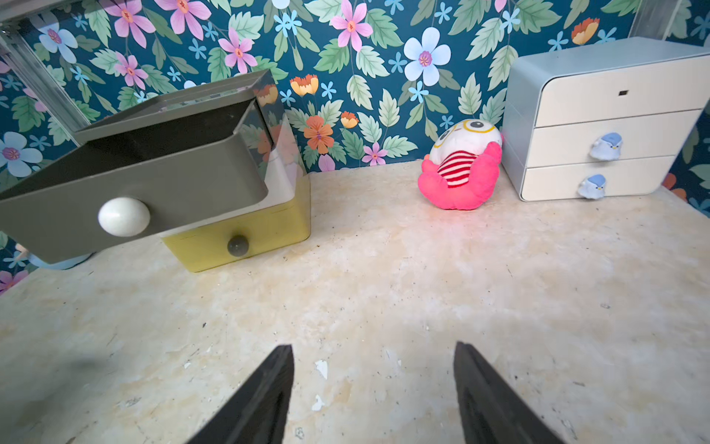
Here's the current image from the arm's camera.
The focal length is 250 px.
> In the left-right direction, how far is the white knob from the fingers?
18.8 centimeters left
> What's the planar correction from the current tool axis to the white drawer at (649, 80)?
30.8 centimeters right, 9.1 centimeters up
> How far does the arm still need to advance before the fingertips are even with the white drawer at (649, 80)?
Approx. 24.5 centimeters
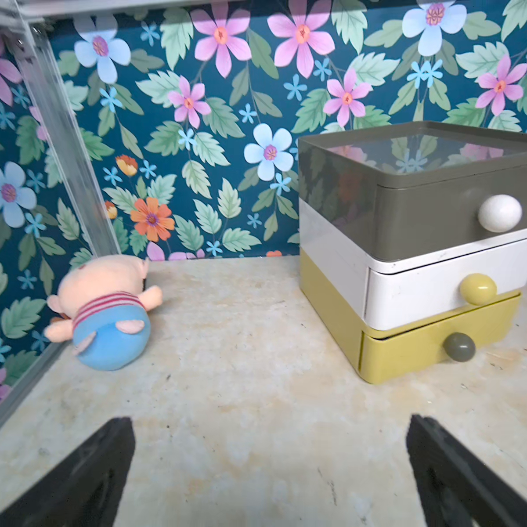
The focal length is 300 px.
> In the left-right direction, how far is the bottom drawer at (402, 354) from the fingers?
13.3 centimeters right
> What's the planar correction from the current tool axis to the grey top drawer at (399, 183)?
9.5 centimeters right, 3.8 centimeters up
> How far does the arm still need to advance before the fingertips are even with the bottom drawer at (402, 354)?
Approx. 17.5 centimeters
